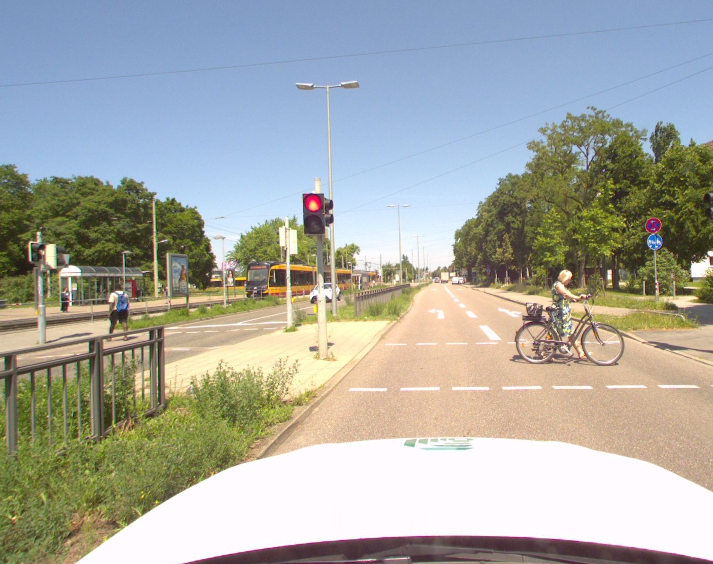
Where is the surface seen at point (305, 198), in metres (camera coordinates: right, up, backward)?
(-0.82, 1.45, -7.75)

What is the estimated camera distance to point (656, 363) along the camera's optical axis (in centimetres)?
650

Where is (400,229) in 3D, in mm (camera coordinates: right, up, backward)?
(4653, 5095, -41893)

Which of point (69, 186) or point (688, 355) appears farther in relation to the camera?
point (69, 186)

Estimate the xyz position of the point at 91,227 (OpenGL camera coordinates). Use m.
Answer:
(-31.01, 6.57, -58.22)

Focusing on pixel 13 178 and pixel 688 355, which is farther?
pixel 13 178

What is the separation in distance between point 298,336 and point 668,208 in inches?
1078

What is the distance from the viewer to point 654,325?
974 cm

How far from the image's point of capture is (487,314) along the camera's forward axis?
16960 millimetres

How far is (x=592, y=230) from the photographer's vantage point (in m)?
19.3

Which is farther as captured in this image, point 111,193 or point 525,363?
point 111,193

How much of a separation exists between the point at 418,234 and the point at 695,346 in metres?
64.1

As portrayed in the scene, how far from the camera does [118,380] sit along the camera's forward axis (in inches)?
179

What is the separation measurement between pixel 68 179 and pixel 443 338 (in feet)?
213

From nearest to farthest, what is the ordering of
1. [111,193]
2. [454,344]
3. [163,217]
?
[454,344] < [111,193] < [163,217]

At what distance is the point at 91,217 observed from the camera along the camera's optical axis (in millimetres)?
60292

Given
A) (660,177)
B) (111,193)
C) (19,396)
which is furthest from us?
(111,193)

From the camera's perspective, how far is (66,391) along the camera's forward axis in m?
4.40

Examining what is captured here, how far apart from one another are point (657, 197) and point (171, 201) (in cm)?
7447

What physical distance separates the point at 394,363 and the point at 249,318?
15.0 m

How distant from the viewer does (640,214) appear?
30177mm

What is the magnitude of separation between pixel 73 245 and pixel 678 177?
2425 inches

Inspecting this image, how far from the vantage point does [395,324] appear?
14.0 meters
